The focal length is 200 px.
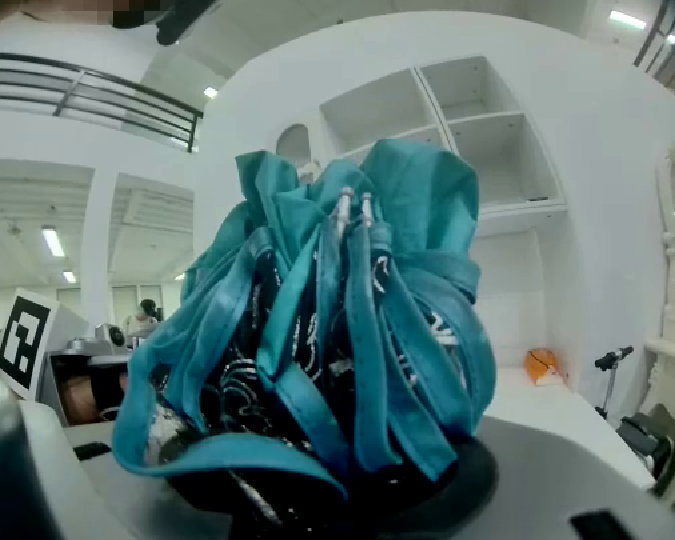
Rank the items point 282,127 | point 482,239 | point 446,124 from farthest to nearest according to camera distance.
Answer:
point 282,127 > point 482,239 > point 446,124

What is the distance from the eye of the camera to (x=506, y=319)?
63.2 centimetres

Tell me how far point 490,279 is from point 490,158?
0.493 m

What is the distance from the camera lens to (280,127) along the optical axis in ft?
2.797

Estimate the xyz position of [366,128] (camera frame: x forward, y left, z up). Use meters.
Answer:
(0.923, -0.150, 0.714)

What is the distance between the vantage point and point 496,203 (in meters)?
0.680

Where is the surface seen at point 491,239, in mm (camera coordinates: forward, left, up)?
(680, -590, 129)

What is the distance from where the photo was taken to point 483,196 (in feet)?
2.312

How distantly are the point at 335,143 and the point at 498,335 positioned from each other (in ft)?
3.404

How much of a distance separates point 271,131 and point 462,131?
2.707ft

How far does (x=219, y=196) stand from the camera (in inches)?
60.73

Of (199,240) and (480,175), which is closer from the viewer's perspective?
(480,175)

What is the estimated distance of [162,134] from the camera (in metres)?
1.640

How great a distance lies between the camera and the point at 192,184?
1.795 metres

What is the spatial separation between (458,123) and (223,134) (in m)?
2.016

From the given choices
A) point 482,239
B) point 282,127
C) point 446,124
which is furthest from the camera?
point 282,127

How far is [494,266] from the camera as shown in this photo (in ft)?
2.201

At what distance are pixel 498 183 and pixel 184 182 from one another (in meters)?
2.507

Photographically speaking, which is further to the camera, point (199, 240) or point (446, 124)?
point (199, 240)

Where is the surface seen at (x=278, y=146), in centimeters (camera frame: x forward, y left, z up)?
(85.8, 26.8, 58.7)

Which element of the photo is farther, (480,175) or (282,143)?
(282,143)

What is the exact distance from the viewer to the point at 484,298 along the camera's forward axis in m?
0.678

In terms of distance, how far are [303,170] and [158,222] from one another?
9.430 ft
